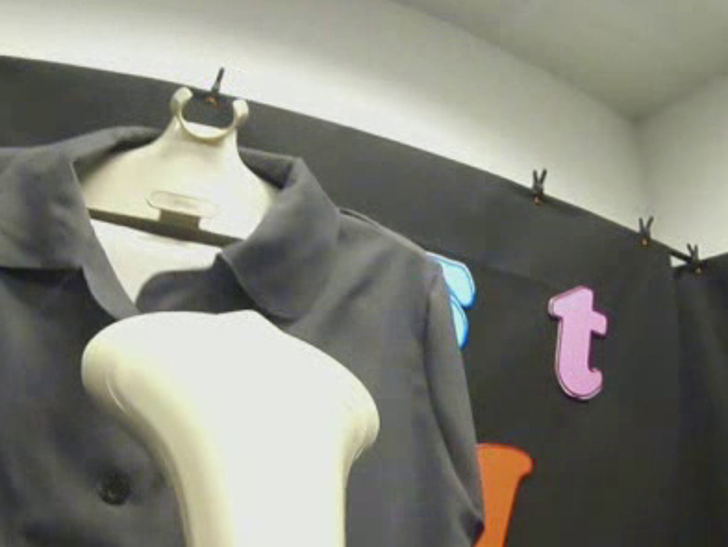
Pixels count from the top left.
What's the spatial distance between the spot at pixel 243,97 and the spot at pixel 536,305?
A) 4.7 feet B) 7.6 feet C) 12.3 feet D) 2.9 feet
D)

How far does the spot at pixel 604,342 lie from the point of view of this shot?
A) 7.3 feet B) 2.1 feet C) 4.8 feet D) 3.2 feet
C)

The spot at pixel 504,0 closer than the spot at pixel 536,305?
A) Yes B) No
B)

For this image, determine the depth of the spot at pixel 567,117.
A) 16.8 feet B) 4.9 feet C) 9.1 feet
C)

please estimate depth for the spot at pixel 684,340
A) 1.4 feet B) 5.4 feet C) 2.7 feet
B)

From the spot at pixel 604,342, how far is the spot at pixel 684,340?
A) 2.0 feet B) 3.3 feet C) 1.3 feet
C)

Estimate how far from the lens the spot at pixel 425,188 is.
A) 1.8 feet B) 4.7 feet C) 2.9 feet D) 7.6 feet
B)

